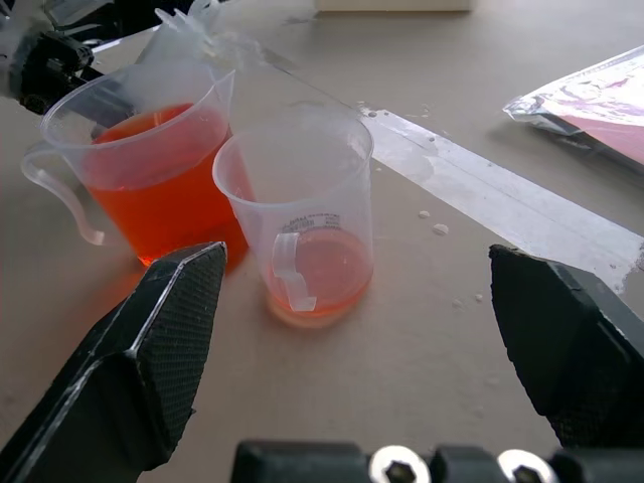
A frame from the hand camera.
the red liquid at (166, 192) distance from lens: 19.1 cm
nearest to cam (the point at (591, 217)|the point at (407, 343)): the point at (407, 343)
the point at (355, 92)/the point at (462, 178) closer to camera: the point at (462, 178)
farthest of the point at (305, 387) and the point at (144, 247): the point at (144, 247)
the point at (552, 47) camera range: 34.8 cm
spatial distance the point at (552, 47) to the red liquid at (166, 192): 35.4 cm
